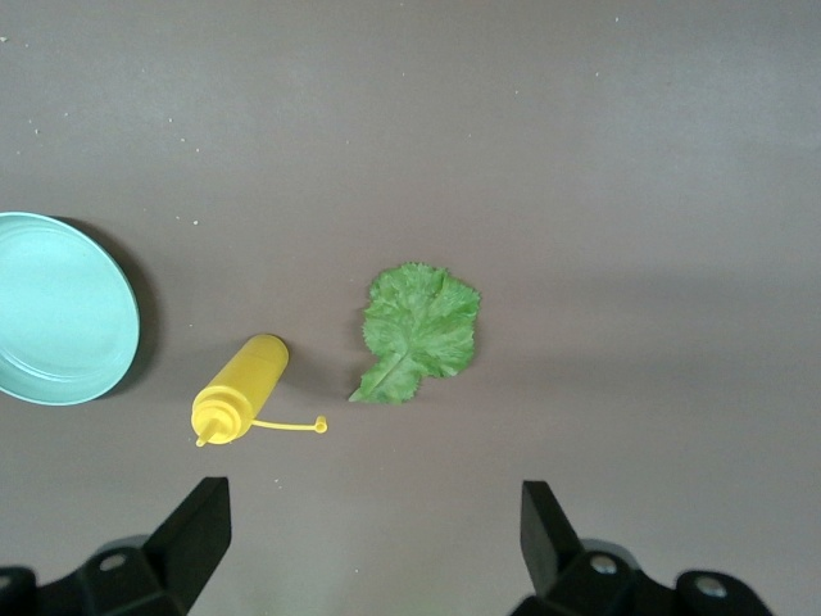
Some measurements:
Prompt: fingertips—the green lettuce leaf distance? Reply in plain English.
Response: About 0.336 meters.

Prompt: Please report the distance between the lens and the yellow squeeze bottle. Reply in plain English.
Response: 0.402 meters.

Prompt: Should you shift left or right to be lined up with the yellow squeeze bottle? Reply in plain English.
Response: Left, that's it.

